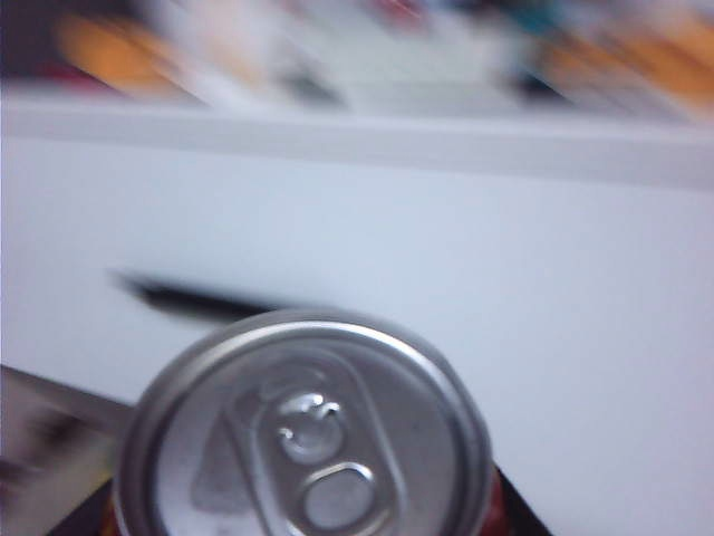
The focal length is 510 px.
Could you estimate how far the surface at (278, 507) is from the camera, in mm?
78 mm.
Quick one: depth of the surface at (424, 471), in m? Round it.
0.08 m.
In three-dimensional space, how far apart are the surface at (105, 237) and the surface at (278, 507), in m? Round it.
0.29 m.
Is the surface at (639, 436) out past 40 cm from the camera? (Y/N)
N.
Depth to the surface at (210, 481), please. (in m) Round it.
0.08 m.
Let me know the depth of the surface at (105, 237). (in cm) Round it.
32 cm.
